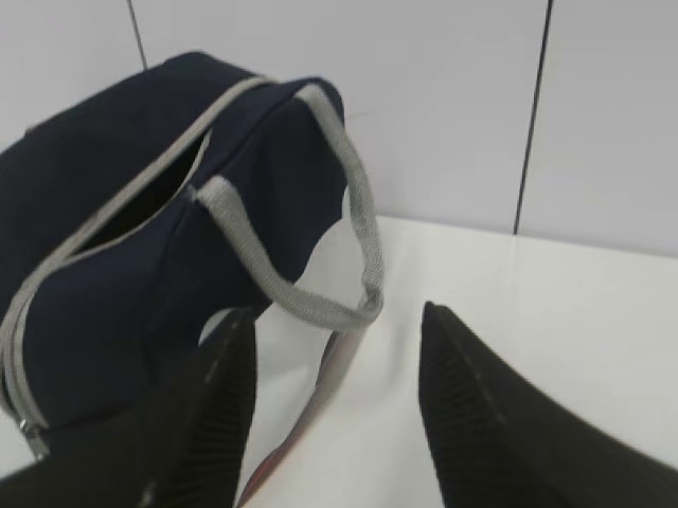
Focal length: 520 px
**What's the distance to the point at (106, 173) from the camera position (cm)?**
23.8 centimetres

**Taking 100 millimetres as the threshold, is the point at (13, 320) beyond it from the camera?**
yes

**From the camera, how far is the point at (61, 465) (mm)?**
64 millimetres

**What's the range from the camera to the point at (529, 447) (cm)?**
6.8 centimetres

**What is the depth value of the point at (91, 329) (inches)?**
8.1 inches

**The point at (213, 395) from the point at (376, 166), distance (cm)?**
47.6 centimetres

